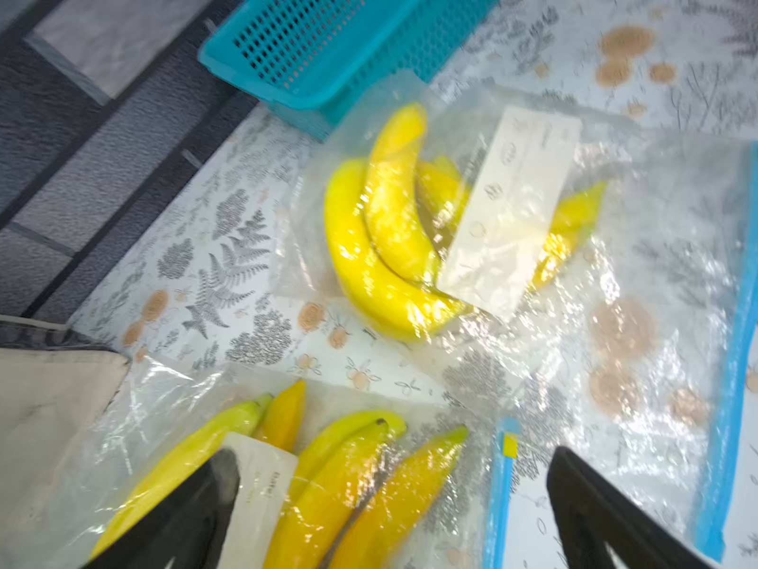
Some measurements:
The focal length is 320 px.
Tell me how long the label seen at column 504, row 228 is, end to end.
13.4 centimeters.
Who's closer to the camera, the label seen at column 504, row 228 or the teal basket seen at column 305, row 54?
The label.
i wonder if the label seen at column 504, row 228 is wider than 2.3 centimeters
Yes.
